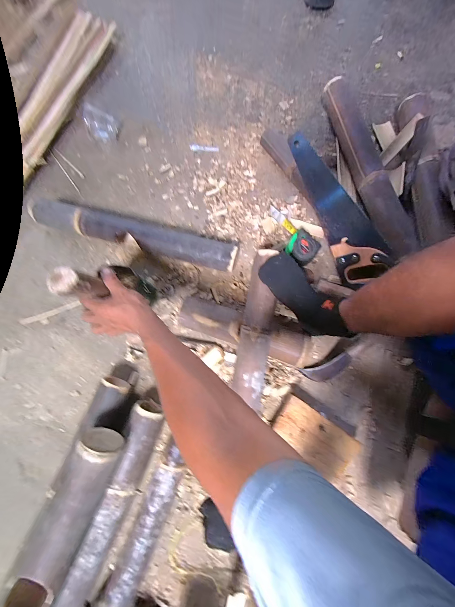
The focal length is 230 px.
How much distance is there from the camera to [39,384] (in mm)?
543

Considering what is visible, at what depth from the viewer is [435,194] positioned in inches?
22.09

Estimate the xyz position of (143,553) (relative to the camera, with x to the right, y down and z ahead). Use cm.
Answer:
(-15.8, 46.8, 42.4)

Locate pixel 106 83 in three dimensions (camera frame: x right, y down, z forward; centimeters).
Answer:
(-39.0, -70.6, 72.7)

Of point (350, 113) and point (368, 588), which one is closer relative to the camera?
point (368, 588)

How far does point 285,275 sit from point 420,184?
46.5cm

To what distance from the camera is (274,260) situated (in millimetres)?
456

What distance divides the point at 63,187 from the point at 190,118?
1.400ft

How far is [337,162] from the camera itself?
649 millimetres

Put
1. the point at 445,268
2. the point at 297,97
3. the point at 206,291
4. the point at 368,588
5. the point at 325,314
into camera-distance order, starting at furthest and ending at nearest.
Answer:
the point at 297,97
the point at 206,291
the point at 325,314
the point at 445,268
the point at 368,588

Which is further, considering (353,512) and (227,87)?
(227,87)

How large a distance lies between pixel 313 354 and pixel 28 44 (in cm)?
129.6

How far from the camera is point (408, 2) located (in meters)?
0.750

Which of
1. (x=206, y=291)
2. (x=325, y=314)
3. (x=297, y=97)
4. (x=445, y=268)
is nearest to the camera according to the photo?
(x=445, y=268)

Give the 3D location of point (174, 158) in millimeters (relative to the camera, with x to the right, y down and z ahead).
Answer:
(-157, -432, 673)

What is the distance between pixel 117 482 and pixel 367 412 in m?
0.551

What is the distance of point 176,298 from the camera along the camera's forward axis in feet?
1.908

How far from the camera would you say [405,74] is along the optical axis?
0.722 m

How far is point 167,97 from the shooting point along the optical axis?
2.341 feet

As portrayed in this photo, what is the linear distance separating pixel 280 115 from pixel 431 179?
455 mm

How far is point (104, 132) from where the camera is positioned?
65.5cm

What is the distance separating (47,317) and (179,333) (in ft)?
1.085

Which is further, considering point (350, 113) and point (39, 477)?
point (350, 113)
